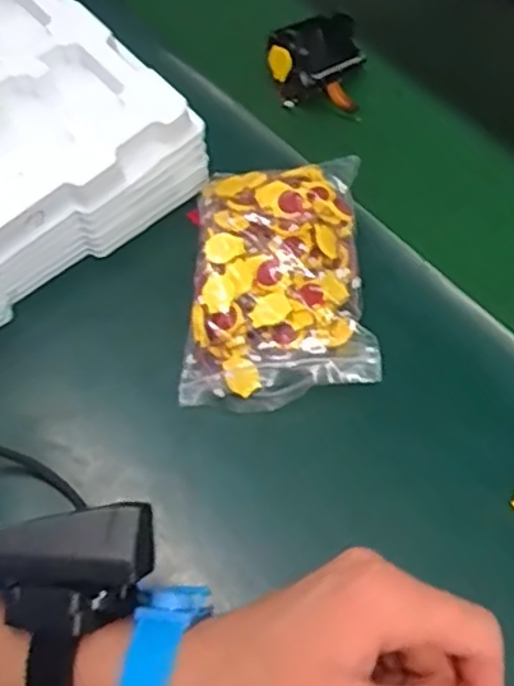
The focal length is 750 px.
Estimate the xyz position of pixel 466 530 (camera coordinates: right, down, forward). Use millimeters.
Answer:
(109, 97, 394)

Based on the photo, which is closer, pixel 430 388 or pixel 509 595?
pixel 509 595

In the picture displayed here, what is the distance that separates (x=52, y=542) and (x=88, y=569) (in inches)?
0.74

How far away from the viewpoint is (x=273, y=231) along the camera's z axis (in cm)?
44.2

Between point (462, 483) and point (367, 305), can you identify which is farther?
point (367, 305)

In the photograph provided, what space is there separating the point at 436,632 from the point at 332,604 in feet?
0.131

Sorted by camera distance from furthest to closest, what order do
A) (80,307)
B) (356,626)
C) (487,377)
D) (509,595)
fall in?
(80,307) > (487,377) > (509,595) > (356,626)

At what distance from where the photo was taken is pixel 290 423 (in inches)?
16.55

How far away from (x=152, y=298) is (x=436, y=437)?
0.604 ft

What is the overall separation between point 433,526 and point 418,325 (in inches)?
4.50

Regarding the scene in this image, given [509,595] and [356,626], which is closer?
[356,626]

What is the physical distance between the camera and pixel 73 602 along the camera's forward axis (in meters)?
0.291

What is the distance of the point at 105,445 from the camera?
1.369 ft

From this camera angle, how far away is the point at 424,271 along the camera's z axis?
0.456m

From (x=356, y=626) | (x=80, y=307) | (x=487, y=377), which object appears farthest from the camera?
(x=80, y=307)

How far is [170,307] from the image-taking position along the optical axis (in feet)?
1.454

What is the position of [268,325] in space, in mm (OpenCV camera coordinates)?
(7, -10, 422)

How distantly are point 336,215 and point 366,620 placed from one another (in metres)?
0.262

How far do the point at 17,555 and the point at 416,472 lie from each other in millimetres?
210

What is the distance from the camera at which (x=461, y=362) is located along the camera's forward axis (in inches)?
16.65

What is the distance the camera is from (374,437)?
0.415 m

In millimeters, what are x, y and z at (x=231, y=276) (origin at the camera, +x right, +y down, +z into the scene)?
(-15, -39, 435)

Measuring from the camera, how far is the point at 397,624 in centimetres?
27.4
